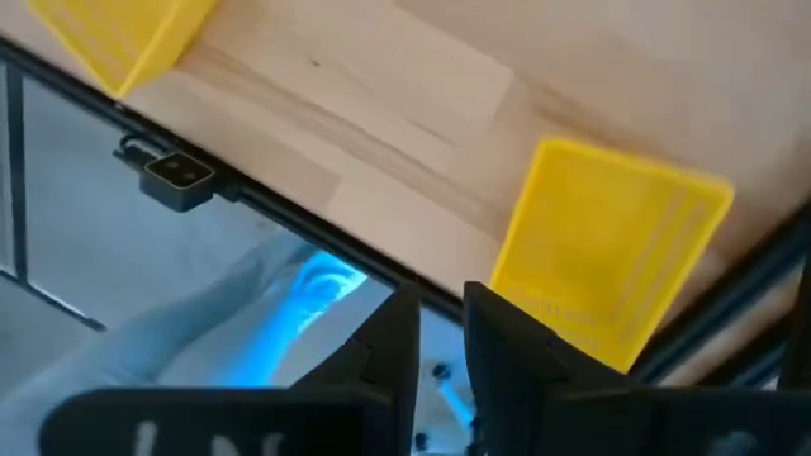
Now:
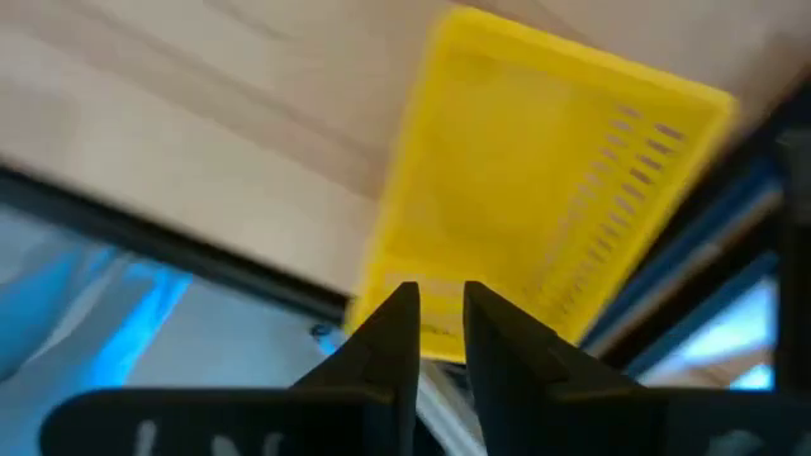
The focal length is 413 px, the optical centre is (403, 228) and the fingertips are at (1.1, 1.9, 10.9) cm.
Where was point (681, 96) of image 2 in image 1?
[696, 186]
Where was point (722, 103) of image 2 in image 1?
[728, 192]
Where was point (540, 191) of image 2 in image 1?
[621, 244]
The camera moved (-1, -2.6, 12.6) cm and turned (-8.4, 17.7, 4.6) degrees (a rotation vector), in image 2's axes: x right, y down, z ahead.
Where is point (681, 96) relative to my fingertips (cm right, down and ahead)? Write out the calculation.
In image 1: (696, 186)
Lens distortion: small
With the camera's turn undone = (696, 186) rotated by (8.4, -17.7, -4.6) degrees = (534, 118)
Shift in x = 534 − 681 = -147 px
Pixels from centre = 534 − 403 = 131 px
Depth = (focal length × move right − pixels from centre × move ahead) / shift = (413 × (-1) − 131 × 12.6) / (-147) = (-413 − 1650.6) / (-147) = -2063.6 / (-147) = 14.0 cm
Right of the camera = (x − centre x) × depth / focal length = (681 − 403) × 14.0 / 413 = 9.4 cm
Down from the camera = (y − centre y) × depth / focal length = (96 − 228) × 14.0 / 413 = -4.5 cm
From the fingertips = (right, down, depth) − fingertips = (9.4, -4.5, 14.0) − (1.1, 1.9, 10.9) = (8.3, -6.4, 3.1) cm
Between the fingers? no
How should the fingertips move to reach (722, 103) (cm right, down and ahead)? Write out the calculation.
In image 1: (728, 192)
Lens distortion: small
With the camera's turn undone = (728, 192) rotated by (8.4, -17.7, -4.6) degrees = (557, 123)
Shift in x = 557 − 722 = -165 px
Pixels from centre = 557 − 403 = 154 px
Depth = (focal length × move right − pixels from centre × move ahead) / shift = (413 × (-1) − 154 × 12.6) / (-165) = (-413 − 1940.4) / (-165) = -2353.4 / (-165) = 14.3 cm
Right of the camera ≈ 11.3 cm
Down from the camera ≈ -4.4 cm
From the fingertips = (right, down, depth) − fingertips = (11.3, -4.4, 14.3) − (1.1, 1.9, 10.9) = (10.2, -6.3, 3.4) cm
Between the fingers? no
